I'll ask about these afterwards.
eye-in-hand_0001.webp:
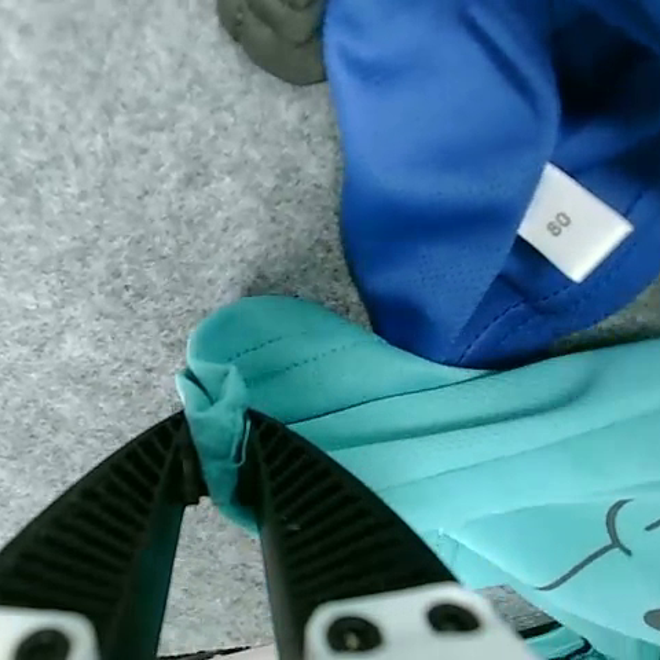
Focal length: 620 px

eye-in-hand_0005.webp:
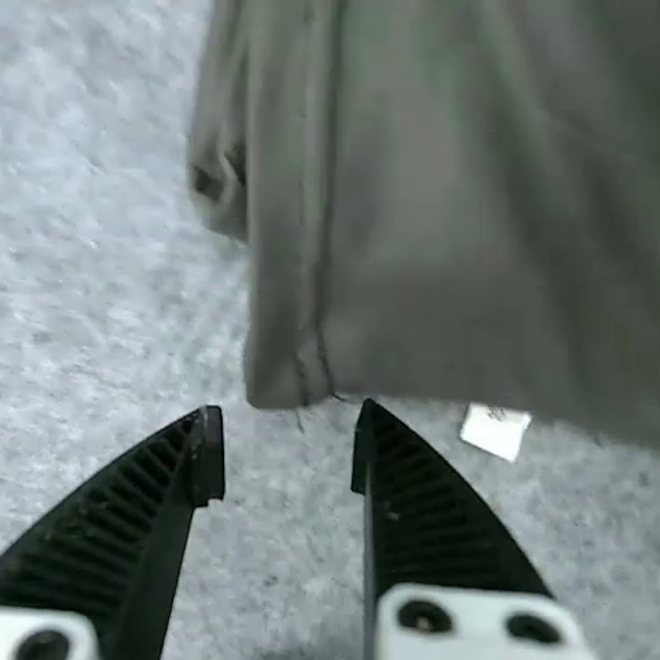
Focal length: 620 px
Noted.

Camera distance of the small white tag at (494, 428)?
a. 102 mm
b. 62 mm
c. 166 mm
c.
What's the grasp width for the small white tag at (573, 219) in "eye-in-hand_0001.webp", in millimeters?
17 mm
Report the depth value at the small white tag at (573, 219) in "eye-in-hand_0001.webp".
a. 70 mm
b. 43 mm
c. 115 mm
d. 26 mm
c.
